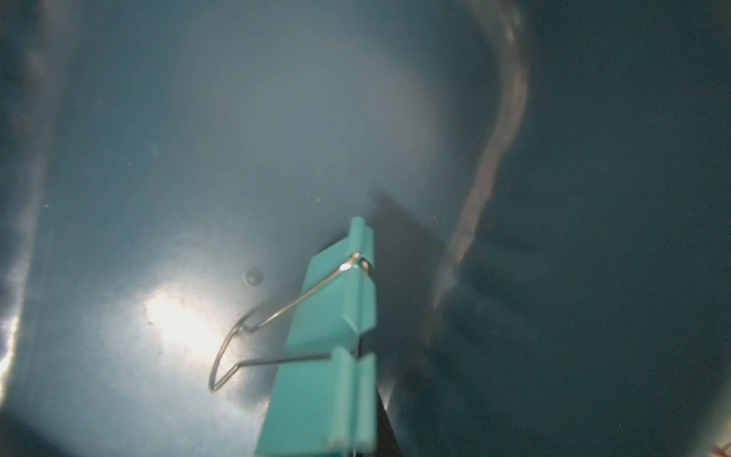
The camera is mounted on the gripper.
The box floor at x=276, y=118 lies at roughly 0.084 meters from the camera.
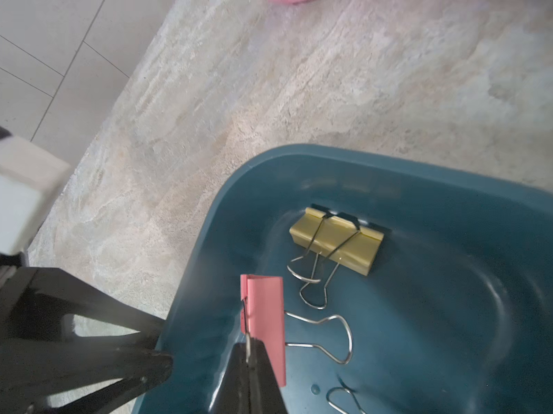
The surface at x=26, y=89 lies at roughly 0.322 meters from the camera.
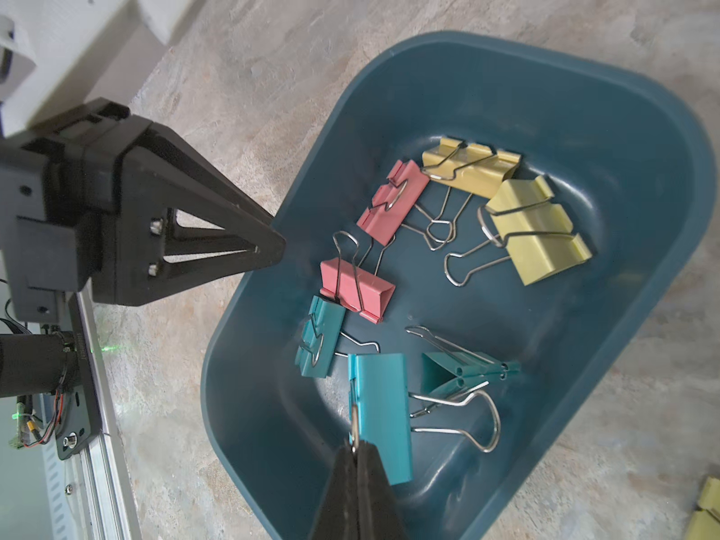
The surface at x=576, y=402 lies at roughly 0.106 meters from the camera.
